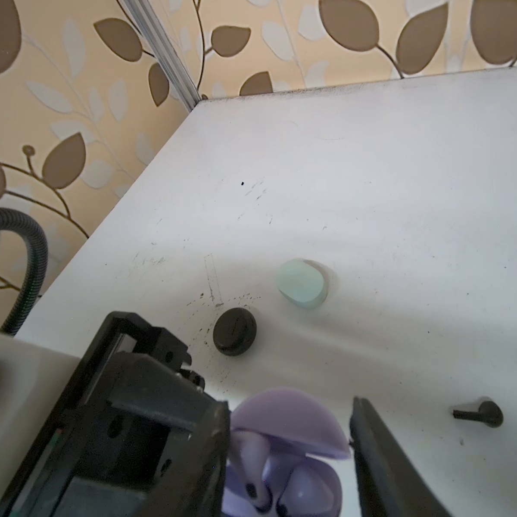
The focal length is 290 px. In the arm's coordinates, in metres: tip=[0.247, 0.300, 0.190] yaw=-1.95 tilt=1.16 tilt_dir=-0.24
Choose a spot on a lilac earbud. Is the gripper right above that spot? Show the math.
Lilac earbud: at (249, 451)
Spot straight below the gripper: (296, 422)
Gap right in the picture ≈ -0.016 m
Gap up in the picture ≈ -0.008 m
Picture right, in the arm's axes = (cos(yaw), sin(yaw)) = (cos(-1.95), sin(-1.95)) = (-0.370, -0.929)
Picture up, in the arm's axes = (-sin(yaw), cos(yaw)) = (0.929, -0.370)
Move = gap right * picture right + gap up * picture up = -0.016 * (-0.370, -0.929) + (-0.008) * (0.929, -0.370) = (-0.002, 0.018) m
New position = tip + move = (0.247, 0.300) + (-0.002, 0.018) = (0.245, 0.318) m
Distance to move = sqrt((-0.002)^2 + 0.018^2) = 0.018 m
Lined up (within 0.02 m)? 0.018 < 0.02, so yes
